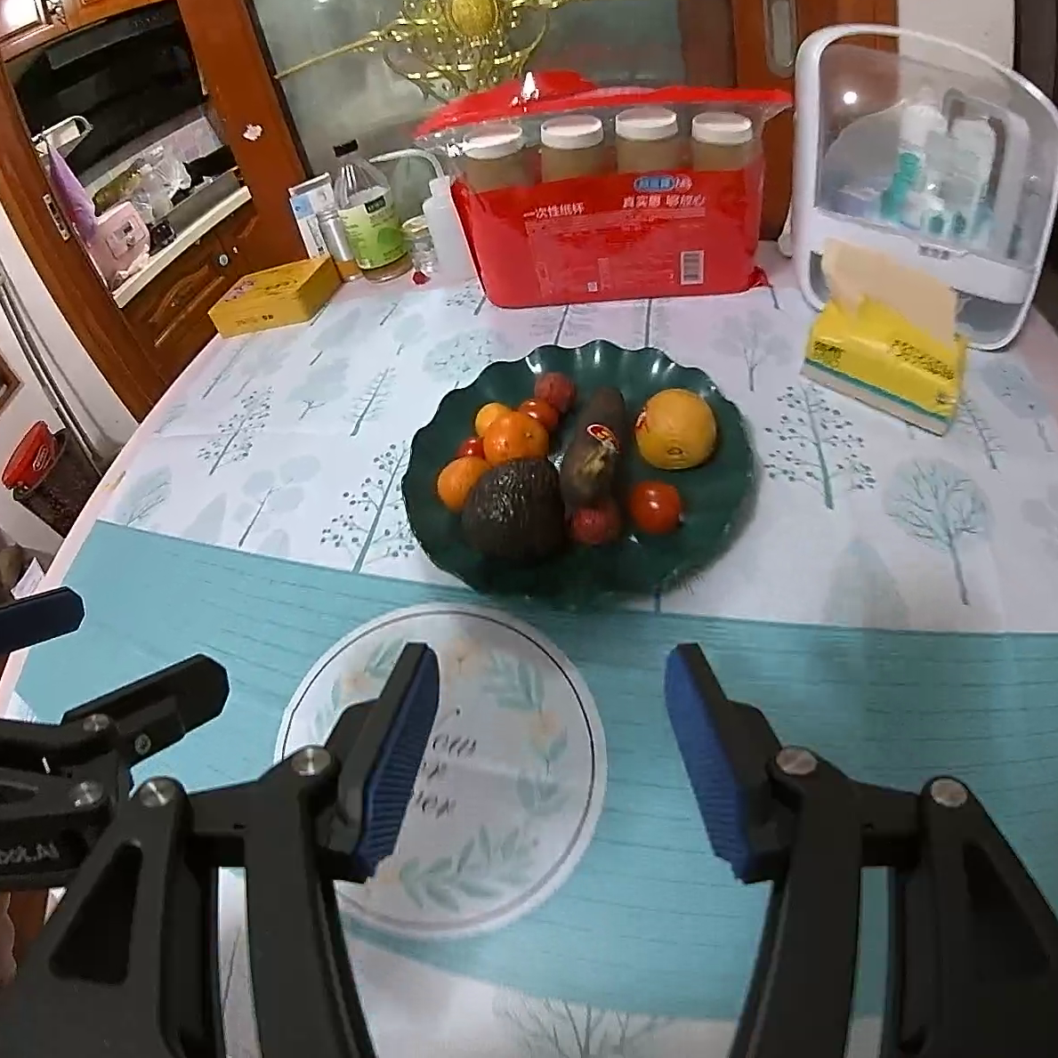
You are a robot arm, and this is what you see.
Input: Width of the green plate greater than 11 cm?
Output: Yes.
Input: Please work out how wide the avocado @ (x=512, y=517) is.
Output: 6.0 cm.
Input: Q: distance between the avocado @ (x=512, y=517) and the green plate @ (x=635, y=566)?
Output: 8.1 cm.
